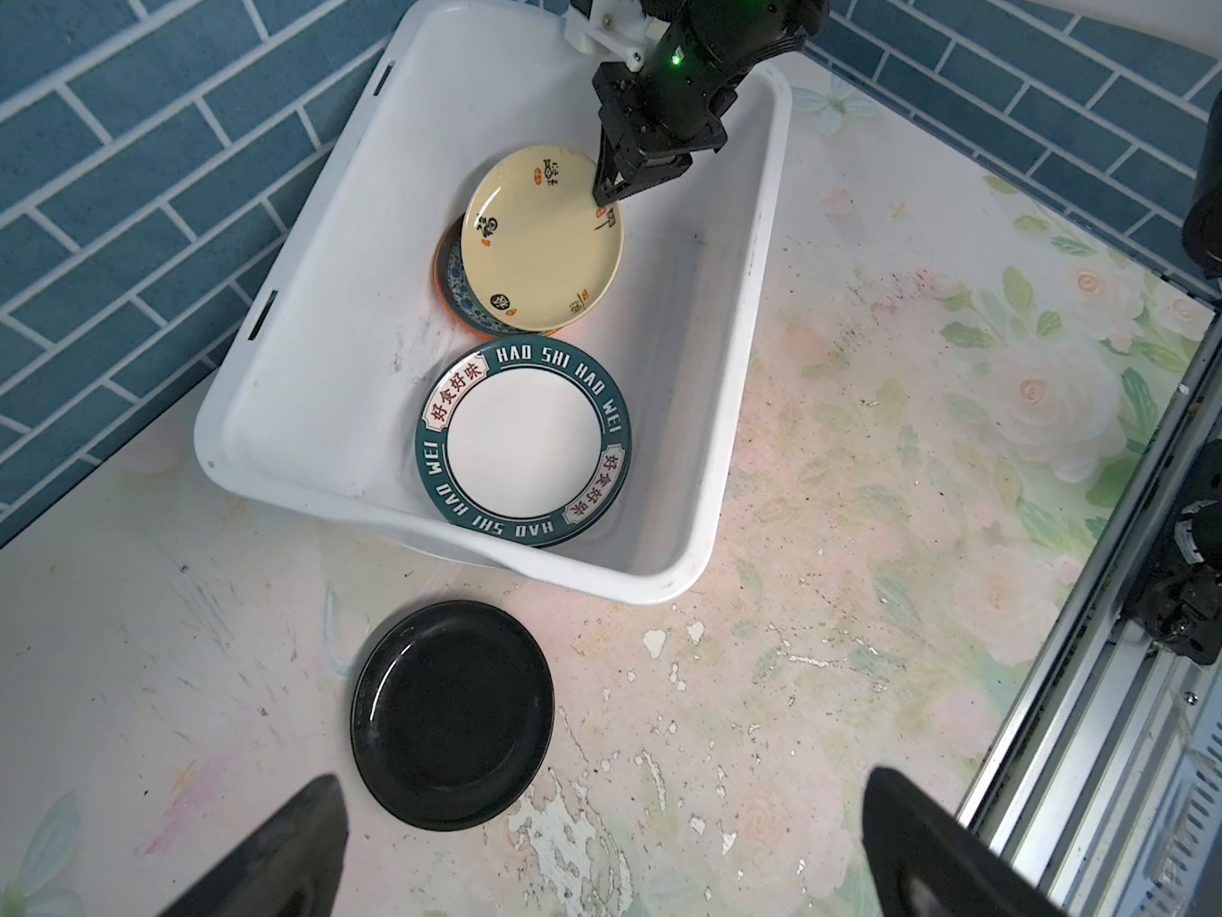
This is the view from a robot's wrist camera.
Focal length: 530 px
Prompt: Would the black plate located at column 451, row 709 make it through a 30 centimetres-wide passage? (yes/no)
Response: Yes.

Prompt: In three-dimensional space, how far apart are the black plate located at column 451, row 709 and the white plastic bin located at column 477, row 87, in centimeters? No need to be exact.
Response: 49 centimetres.

